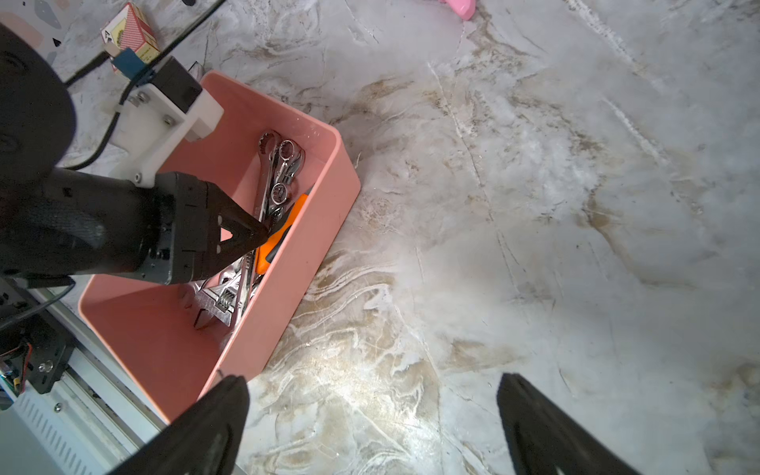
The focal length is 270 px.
Is the salmon-pink storage box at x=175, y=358 left or right of the robot hand?
Left.
How far is the salmon-pink storage box beyond where the jaws currently end, along the gripper axis (mm)? Roughly is fine.
101 millimetres.
